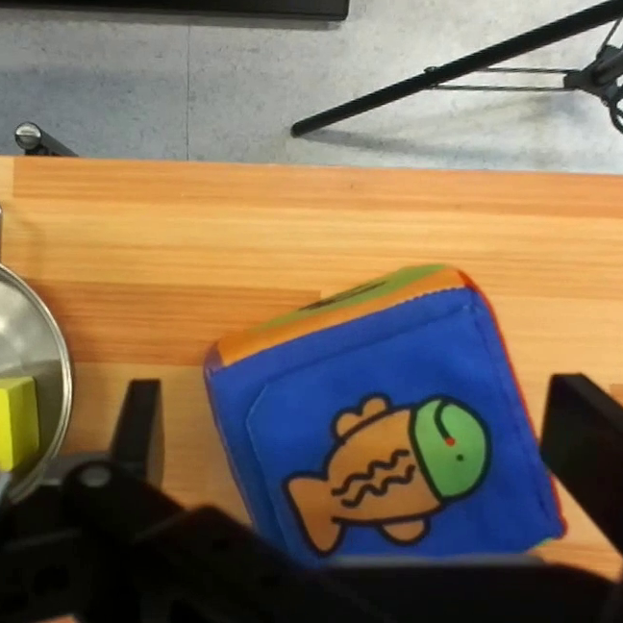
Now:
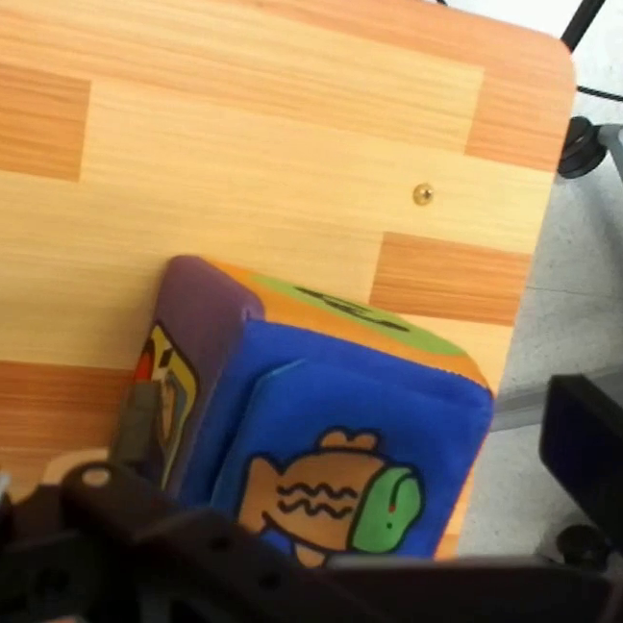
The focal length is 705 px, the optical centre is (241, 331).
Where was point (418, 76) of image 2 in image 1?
[620, 239]
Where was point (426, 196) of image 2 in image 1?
out of view
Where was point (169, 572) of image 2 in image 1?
on the gripper
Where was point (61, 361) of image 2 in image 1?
hidden
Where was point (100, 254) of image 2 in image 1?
hidden
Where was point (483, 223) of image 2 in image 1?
out of view
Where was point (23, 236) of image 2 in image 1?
hidden
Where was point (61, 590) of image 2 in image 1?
on the gripper
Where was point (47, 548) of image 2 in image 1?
on the gripper
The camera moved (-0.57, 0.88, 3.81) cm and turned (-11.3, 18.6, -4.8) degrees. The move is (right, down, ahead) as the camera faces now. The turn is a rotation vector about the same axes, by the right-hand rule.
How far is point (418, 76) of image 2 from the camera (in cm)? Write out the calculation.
Same point in image 1: (620, 239)
Lens distortion: small
With the camera's turn undone = (620, 239) rotated by (11.3, -18.6, 4.8) degrees = (381, 131)
Shift in y = 131 − 76 = 55 px
Pixels from centre = 131 − 331 = -200 px
Depth = (focal length × move down − pixels from centre × move ahead) ÷ shift = (705 × 0.88 − (-200) × 3.81) ÷ 55 = (620.4 − (-762)) ÷ 55 = 1382.4 ÷ 55 = 25.1 cm
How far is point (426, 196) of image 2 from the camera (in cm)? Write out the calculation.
Same point in image 1: out of view, so can't triangulate
Depth ≈ 26.0 cm
